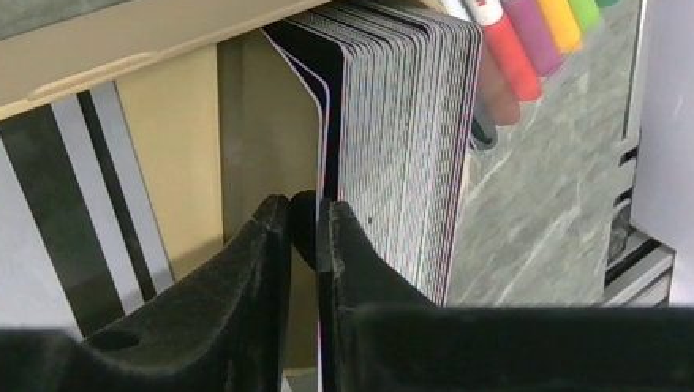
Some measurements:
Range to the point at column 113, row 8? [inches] 6.4
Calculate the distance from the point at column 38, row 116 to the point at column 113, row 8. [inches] 1.2
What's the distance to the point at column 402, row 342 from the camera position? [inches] 1.3
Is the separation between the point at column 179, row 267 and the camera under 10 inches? Yes
